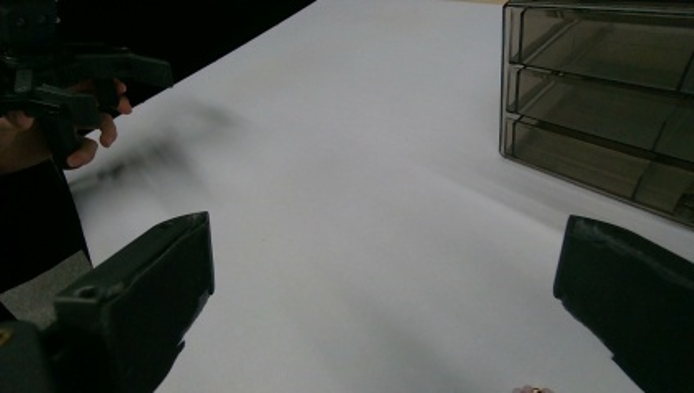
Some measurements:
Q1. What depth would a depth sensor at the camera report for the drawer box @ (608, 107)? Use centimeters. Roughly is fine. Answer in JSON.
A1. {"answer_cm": 17}

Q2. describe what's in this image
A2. A gripper's two dark jaws are over a mostly bare white surface, with a tinted clear drawer unit at the upper right, a hand by another dark gripper at the left, and a small pinkish object cut off at the bottom edge.

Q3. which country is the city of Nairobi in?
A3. Nairobi is in Kenya.

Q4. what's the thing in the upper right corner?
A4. It's a smoky, see-through plastic drawer unit.

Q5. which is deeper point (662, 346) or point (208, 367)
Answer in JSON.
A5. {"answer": "point (208, 367)"}

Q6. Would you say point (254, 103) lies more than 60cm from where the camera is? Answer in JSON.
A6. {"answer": false}

